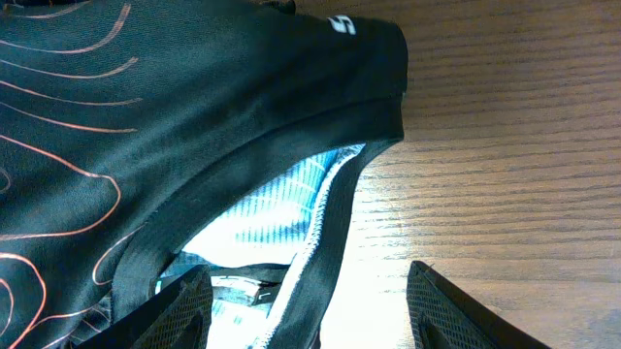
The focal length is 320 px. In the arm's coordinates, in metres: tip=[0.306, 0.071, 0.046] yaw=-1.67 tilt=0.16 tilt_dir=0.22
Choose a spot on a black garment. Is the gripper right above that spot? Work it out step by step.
Black garment: at (171, 98)
Going straight down, the gripper lands at: (314, 212)
Error right in the picture: about -0.056 m
Error up in the picture: about 0.054 m
Picture right, in the arm's axes = (cos(yaw), sin(yaw)) = (cos(-1.67), sin(-1.67)) = (-0.099, -0.995)
Picture up, in the arm's axes = (-sin(yaw), cos(yaw)) = (0.995, -0.099)
Move = error right * picture right + error up * picture up = -0.056 * (-0.099, -0.995) + 0.054 * (0.995, -0.099) = (0.059, 0.050) m
Goal = tip + move = (0.306, 0.071) + (0.059, 0.050) = (0.365, 0.121) m
Distance to move = sqrt(0.059^2 + 0.050^2) = 0.077 m
Lined up (within 0.02 m)? 0.077 >= 0.02, so no
